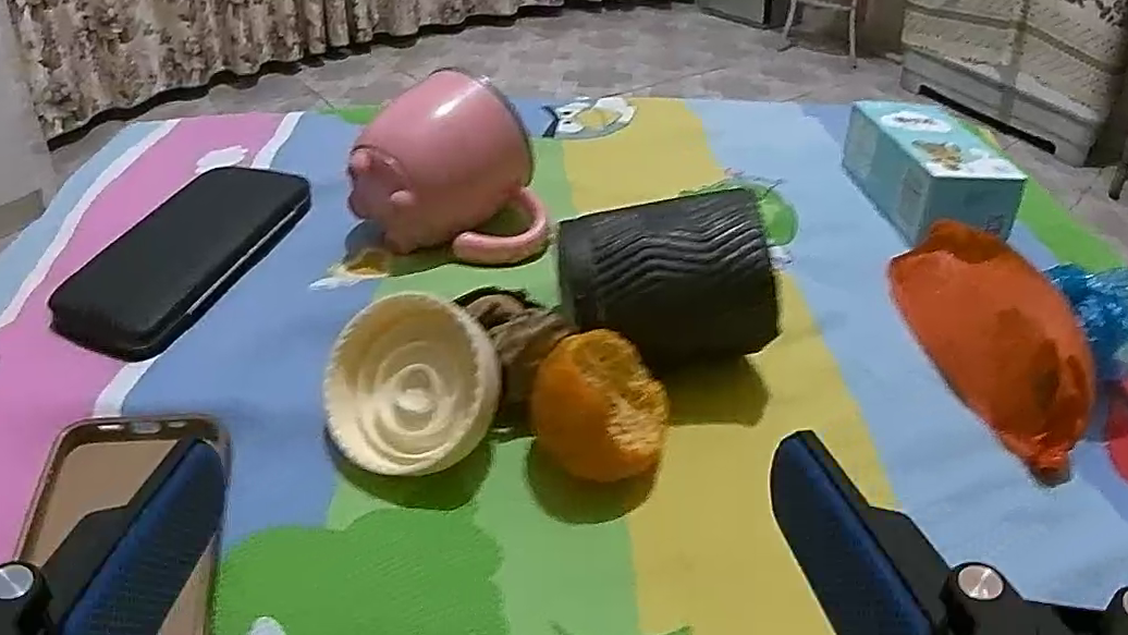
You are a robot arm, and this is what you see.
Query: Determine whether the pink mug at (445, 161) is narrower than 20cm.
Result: Yes
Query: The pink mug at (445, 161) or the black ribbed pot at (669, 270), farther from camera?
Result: The pink mug
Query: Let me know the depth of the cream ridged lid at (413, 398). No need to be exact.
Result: Around 22cm
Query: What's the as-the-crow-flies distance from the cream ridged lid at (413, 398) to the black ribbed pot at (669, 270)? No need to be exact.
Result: Around 10cm
